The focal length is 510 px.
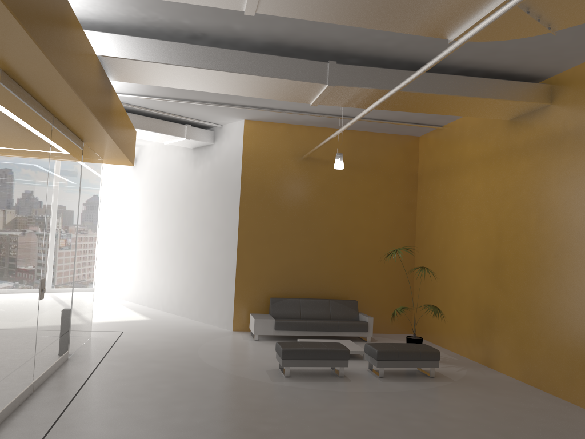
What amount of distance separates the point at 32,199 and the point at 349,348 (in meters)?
5.54

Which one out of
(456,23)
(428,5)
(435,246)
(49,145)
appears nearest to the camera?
(428,5)

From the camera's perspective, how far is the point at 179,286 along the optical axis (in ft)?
41.0

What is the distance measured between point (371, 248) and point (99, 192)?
5788 mm

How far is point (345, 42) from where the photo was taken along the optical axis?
21.3 feet

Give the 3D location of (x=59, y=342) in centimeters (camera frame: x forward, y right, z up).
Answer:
(705, -325, -171)

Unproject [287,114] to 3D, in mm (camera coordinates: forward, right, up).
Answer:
(10266, -98, 2124)

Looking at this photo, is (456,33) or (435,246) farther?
(435,246)

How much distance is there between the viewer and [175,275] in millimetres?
12647

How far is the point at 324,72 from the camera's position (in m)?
6.69

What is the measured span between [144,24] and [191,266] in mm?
6850

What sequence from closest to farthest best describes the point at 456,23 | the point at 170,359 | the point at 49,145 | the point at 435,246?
the point at 456,23 → the point at 49,145 → the point at 170,359 → the point at 435,246

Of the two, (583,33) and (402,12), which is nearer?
(402,12)

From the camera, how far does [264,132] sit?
10948mm

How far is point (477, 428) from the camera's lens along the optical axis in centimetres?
547

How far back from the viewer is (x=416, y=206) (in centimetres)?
1156

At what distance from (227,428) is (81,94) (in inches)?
148

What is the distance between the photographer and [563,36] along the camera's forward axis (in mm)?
6007

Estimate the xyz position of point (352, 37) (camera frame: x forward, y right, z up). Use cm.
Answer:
(633, 75, 227)

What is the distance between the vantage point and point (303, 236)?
36.2 feet

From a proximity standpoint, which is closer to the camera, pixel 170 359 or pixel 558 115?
pixel 558 115

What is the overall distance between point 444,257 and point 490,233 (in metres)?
1.65

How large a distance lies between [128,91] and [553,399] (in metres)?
8.38
